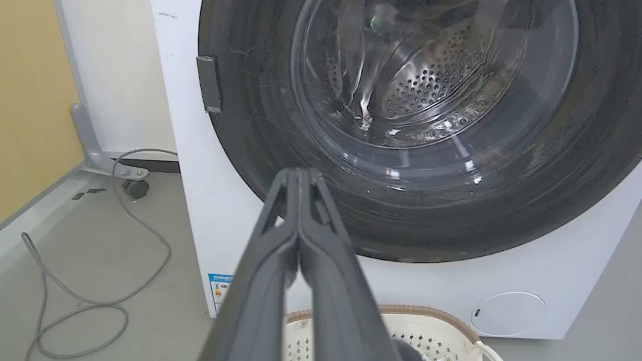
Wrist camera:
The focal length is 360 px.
The camera sees the door at 635,86 at a depth of 35.1 cm.
The spot at pixel 139,47 sits 93.2 cm from the camera.
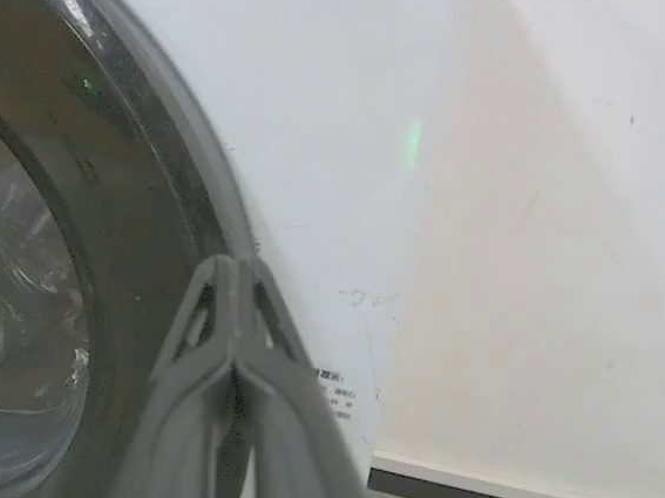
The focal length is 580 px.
The camera sees the spot at pixel 13,400 at a depth of 36.7 cm.
The door at 164,184 sits 22.3 cm from the camera.
